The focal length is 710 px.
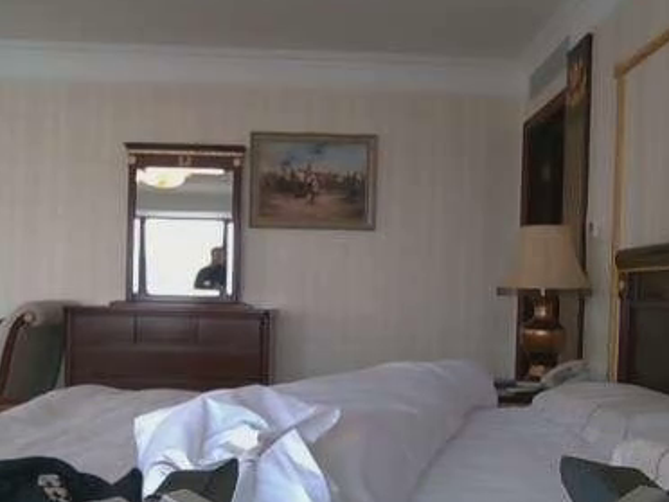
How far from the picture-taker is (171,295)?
4364mm

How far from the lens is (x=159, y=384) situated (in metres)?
3.916

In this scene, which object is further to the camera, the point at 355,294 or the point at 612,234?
the point at 355,294

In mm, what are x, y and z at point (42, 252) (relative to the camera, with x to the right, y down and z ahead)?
(-1772, 18, 4383)

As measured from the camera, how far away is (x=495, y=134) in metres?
4.467

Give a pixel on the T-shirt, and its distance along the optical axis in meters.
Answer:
[9, 486], 1.152 meters

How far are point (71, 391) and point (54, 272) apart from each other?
220.1cm

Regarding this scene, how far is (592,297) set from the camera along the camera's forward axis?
3.177 m

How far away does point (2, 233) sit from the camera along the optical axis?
4.384 meters

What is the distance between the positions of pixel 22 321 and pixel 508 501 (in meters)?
3.014

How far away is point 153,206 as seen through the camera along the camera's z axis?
4384 millimetres

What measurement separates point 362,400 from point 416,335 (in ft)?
9.403

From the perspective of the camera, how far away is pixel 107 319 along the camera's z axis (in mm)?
3939

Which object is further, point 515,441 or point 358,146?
point 358,146

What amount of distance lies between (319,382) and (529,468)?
0.553 m

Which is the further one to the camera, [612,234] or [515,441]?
[612,234]

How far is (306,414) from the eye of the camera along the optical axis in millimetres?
1159

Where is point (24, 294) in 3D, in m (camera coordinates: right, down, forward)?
(-1.883, 0.269, 4.368)
